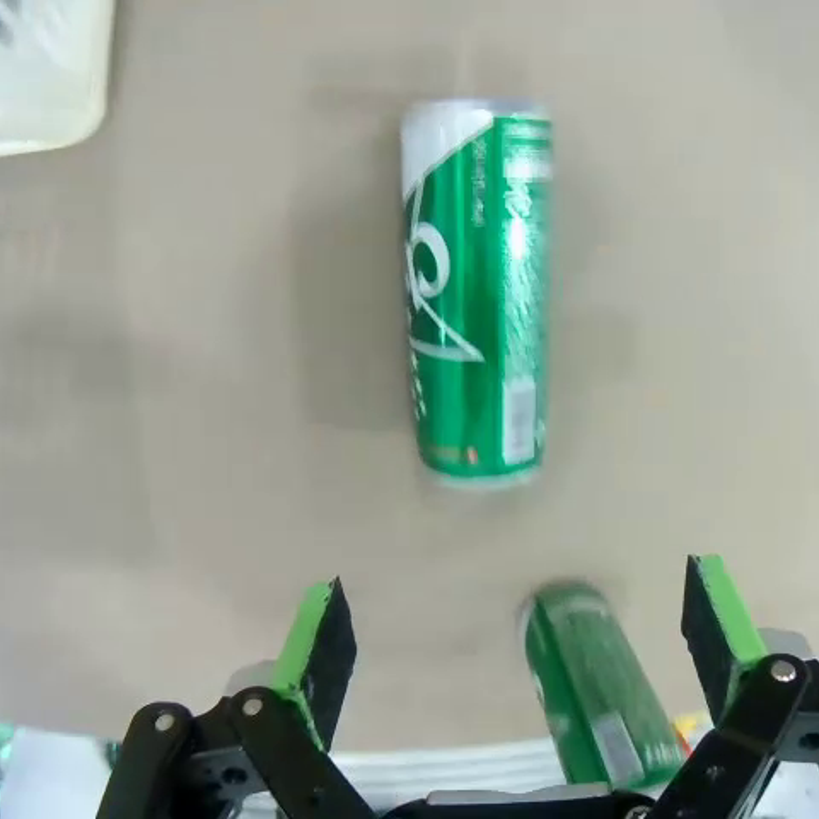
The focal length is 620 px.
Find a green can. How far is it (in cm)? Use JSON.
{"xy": [475, 154], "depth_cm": 18.3}
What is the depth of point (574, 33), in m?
0.216
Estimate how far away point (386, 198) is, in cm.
22.9
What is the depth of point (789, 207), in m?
0.262
